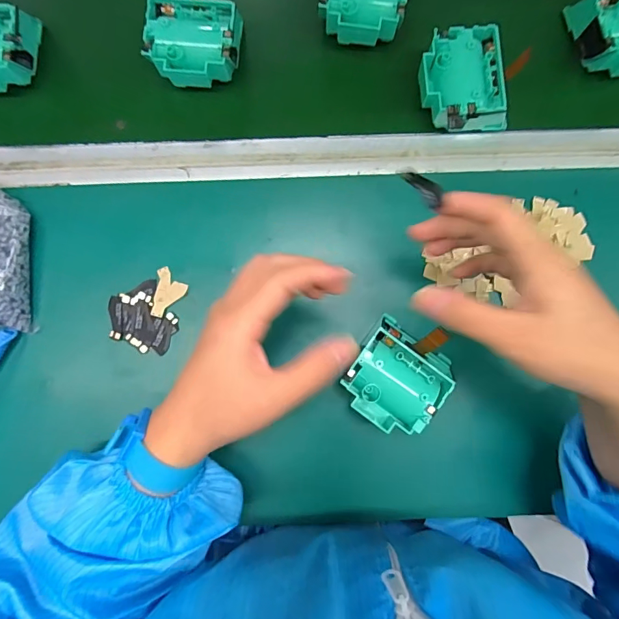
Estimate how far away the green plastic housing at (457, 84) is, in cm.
36.2
